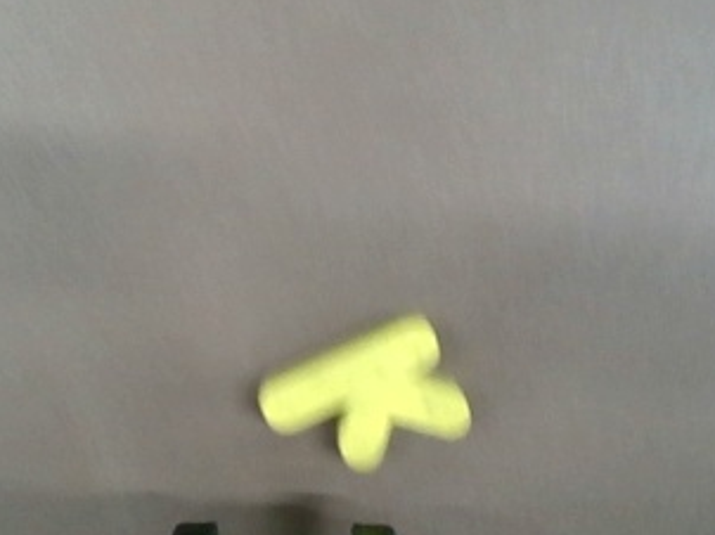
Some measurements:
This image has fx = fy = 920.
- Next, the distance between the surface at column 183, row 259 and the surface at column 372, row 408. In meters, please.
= 0.043
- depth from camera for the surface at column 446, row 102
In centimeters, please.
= 16.4
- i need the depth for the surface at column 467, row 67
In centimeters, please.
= 16.4
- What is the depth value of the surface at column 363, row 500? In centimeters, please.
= 17.3
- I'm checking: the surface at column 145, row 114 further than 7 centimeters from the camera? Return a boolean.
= true
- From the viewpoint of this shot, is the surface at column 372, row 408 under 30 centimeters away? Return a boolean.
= true
